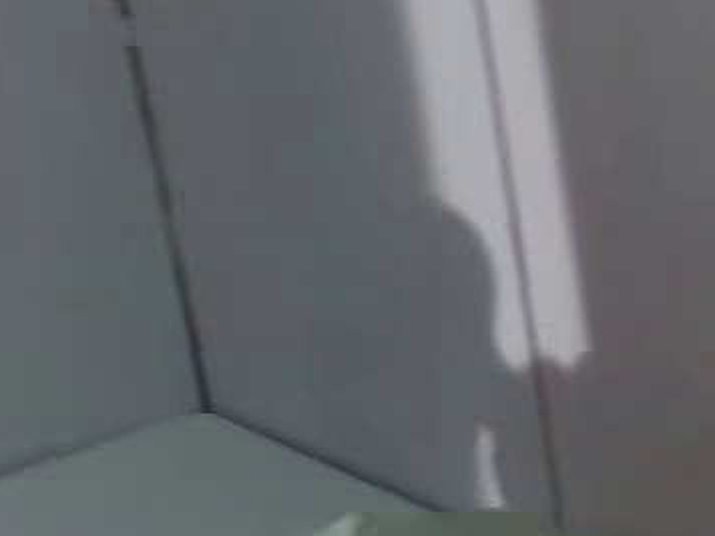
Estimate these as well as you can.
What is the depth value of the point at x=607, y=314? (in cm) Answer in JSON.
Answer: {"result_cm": 55.9}
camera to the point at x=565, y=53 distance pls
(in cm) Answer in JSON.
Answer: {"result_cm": 52.6}
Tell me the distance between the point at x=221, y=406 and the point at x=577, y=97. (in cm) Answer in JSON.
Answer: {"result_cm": 43.3}
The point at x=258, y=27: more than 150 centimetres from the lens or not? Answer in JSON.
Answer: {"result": false}
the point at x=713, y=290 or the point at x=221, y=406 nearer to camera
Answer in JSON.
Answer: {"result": "point at x=713, y=290"}
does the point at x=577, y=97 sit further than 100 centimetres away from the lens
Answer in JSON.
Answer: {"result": false}
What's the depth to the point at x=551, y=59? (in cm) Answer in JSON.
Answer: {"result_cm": 53.5}
